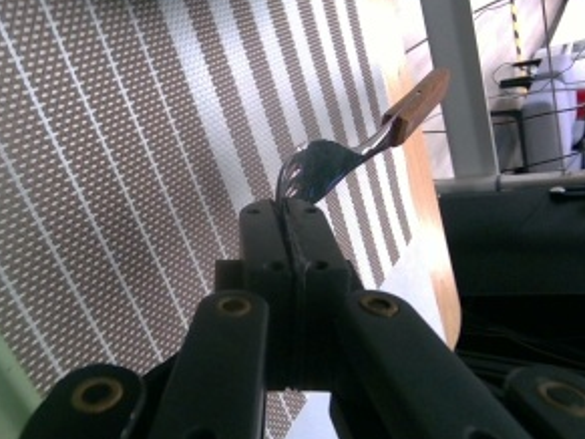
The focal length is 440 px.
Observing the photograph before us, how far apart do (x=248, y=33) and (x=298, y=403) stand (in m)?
0.147

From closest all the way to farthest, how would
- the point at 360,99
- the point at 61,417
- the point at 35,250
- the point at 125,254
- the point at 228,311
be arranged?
1. the point at 61,417
2. the point at 228,311
3. the point at 35,250
4. the point at 125,254
5. the point at 360,99

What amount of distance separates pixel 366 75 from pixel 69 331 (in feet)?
0.605

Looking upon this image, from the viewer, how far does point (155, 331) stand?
123mm

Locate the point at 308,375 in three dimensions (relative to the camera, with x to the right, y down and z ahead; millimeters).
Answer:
(3, 29, 83)

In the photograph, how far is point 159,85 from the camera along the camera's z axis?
12.2 centimetres

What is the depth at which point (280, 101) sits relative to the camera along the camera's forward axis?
0.551ft

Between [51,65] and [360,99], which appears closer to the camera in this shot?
[51,65]

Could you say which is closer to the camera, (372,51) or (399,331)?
(399,331)

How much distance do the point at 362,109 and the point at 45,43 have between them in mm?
159

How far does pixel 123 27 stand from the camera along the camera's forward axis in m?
0.111

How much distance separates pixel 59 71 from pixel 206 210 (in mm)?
59

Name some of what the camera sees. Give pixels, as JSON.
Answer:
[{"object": "fork", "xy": [336, 156]}]

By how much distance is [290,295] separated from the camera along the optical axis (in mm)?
83

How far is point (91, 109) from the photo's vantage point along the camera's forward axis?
0.344 feet

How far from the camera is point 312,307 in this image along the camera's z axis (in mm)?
83

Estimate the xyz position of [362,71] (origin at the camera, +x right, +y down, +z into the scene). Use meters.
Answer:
(0.034, -0.074, 0.222)

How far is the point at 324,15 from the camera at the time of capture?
0.192 metres
